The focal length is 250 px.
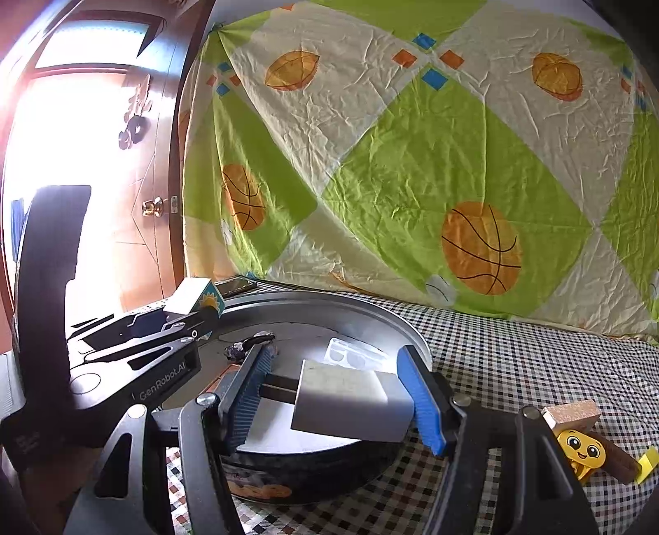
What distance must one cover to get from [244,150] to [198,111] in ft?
0.80

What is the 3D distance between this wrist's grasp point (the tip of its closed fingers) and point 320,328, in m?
0.23

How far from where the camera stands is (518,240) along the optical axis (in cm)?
33.7

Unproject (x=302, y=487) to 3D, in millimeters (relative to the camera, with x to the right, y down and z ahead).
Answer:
(-18, 125, 117)

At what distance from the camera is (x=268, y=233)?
55.0 centimetres

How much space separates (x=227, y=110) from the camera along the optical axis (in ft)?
1.61

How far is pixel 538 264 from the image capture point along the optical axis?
329mm

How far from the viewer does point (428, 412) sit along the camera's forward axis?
0.07 meters

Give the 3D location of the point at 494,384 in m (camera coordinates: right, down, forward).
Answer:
(0.194, 0.121, 0.241)

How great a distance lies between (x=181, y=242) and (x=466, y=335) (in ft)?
2.57

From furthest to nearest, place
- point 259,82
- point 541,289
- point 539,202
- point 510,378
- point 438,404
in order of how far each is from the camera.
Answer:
point 259,82
point 541,289
point 539,202
point 510,378
point 438,404

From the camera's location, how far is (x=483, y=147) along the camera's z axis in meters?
0.32

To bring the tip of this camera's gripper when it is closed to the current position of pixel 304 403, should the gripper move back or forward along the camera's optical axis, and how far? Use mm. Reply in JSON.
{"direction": "back", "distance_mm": 41}

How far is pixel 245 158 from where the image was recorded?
1.679ft

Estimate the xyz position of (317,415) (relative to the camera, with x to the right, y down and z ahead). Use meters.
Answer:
(-0.006, 0.050, 0.087)

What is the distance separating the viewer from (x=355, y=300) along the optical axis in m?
0.32

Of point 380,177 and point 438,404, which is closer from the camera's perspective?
point 438,404

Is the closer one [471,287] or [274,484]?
[274,484]

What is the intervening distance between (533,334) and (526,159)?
12.05 inches

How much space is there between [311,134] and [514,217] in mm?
400

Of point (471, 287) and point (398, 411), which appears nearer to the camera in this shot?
point (398, 411)

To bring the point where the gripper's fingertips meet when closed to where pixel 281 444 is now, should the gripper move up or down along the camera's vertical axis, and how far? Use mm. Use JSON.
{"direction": "down", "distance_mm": 94}

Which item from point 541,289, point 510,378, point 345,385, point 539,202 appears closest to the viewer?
point 345,385

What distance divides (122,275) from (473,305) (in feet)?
4.59

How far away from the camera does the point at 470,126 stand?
0.32 meters

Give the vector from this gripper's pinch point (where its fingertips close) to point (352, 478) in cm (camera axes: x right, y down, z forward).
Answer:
(1.2, 9.2, 0.1)

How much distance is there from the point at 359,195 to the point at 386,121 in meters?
0.15
